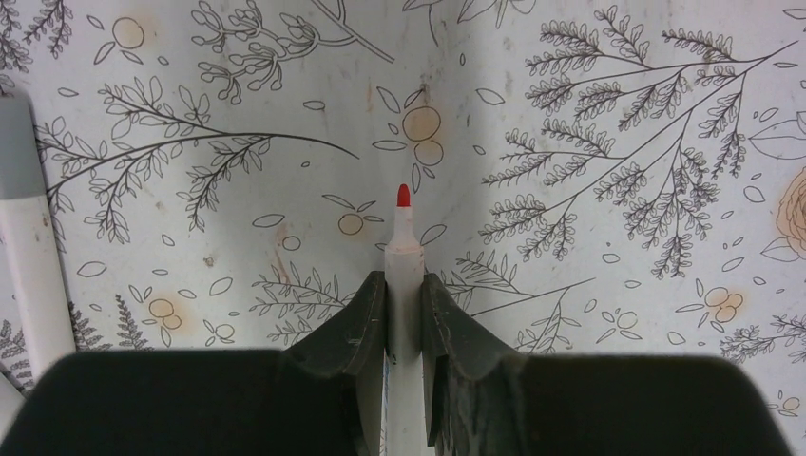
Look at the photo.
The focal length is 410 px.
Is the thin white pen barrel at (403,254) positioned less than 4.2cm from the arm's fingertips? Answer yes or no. yes
